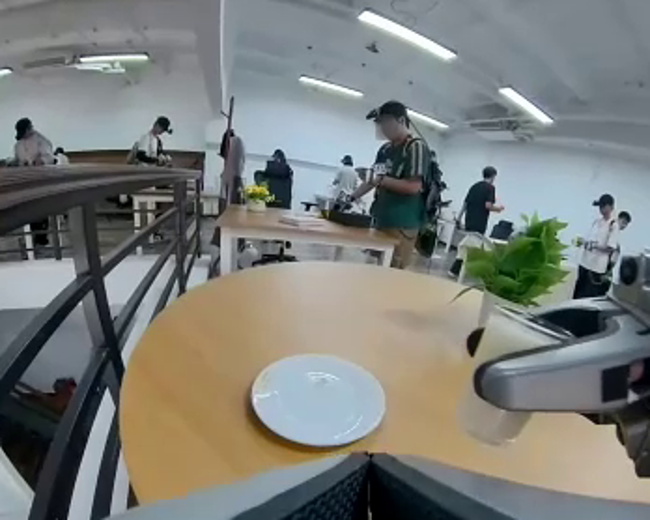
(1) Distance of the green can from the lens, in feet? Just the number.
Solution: not in frame
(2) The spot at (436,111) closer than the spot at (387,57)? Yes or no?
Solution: no
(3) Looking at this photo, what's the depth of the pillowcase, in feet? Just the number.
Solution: not in the image
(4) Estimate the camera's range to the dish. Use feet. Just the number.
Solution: 1.0
